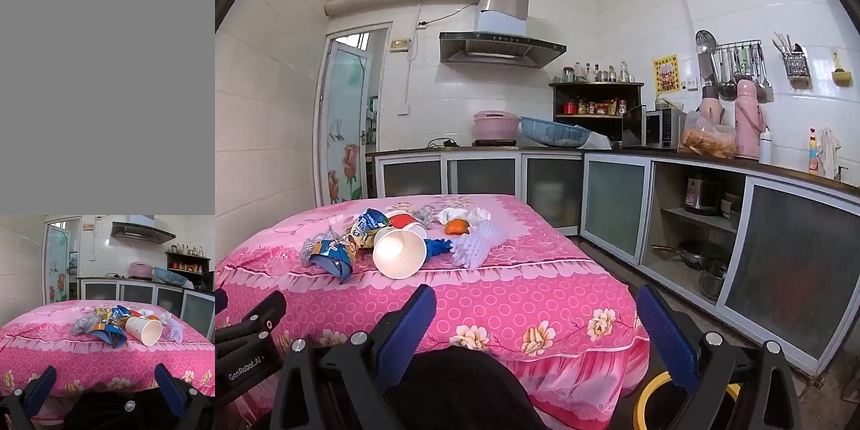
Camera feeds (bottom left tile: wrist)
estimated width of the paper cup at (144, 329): 6 cm
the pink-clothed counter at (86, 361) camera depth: 24 cm
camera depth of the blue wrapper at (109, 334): 27 cm
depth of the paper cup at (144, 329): 28 cm
